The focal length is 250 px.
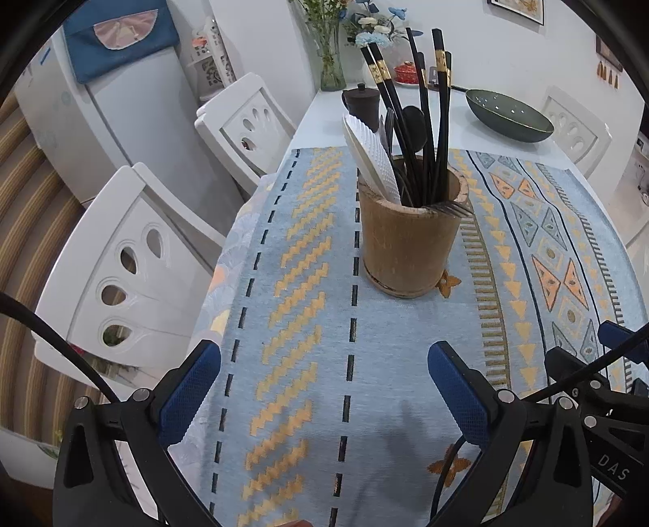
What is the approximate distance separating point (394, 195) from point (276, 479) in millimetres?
282

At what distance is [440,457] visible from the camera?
0.16 m

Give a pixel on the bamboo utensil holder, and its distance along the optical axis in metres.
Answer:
(410, 239), 0.186 metres

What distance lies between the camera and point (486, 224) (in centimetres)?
29.1

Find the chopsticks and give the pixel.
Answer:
(440, 114)

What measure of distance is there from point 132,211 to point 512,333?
1.831 feet

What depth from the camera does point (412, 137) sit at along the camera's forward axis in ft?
0.63

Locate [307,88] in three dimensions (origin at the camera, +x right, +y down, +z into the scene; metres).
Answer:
(-0.050, -0.609, 0.664)

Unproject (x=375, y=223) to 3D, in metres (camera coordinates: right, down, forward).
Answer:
(0.043, -0.039, 0.198)

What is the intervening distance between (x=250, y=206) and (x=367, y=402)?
339mm

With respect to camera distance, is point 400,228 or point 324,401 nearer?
point 400,228

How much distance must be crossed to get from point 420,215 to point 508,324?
17.8 centimetres

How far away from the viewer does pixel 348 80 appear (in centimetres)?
72.8

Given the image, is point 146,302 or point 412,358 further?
point 146,302

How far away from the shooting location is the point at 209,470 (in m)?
0.18

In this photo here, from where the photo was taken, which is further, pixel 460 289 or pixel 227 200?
pixel 227 200

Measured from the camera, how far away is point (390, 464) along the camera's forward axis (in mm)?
170

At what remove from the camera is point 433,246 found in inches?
7.51

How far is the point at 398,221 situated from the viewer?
177 millimetres
